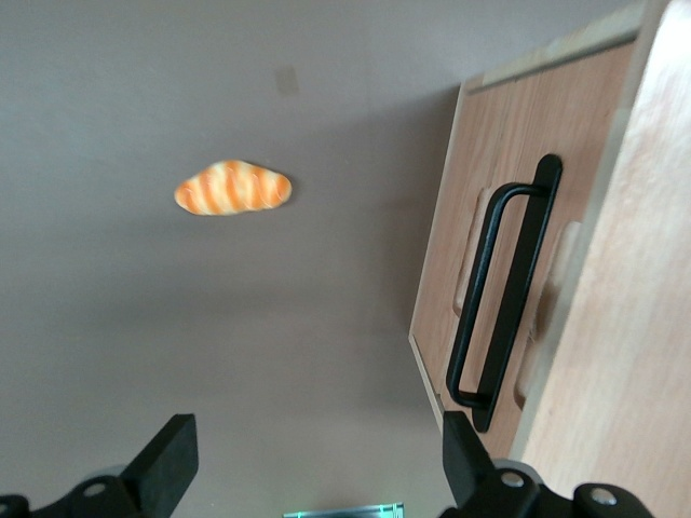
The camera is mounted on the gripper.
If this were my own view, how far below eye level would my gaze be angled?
roughly 74 deg

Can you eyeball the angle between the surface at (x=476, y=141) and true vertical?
roughly 1 deg

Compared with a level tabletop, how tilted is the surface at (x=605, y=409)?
roughly 1 deg

